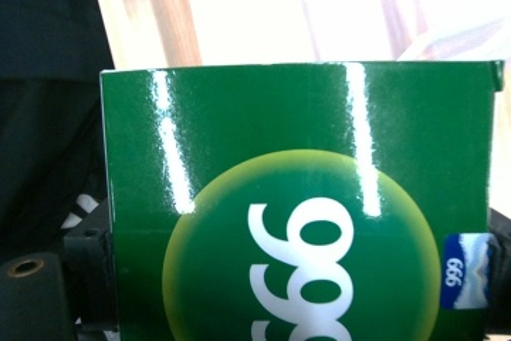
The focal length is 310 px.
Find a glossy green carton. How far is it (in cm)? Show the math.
Position in the image: (298, 172)
Edge pixels: (111, 201), (487, 200)
Span in pixels = sqrt((487 - 111)**2 + (201 - 200)**2) = 376 px
True span ~ 8.1 cm
Depth = focal length * true span / span in pixels = 310 * 8.1 / 376 = 6.7 cm
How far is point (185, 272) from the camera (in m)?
0.068
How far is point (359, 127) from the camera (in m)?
0.063
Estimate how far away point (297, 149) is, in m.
0.064
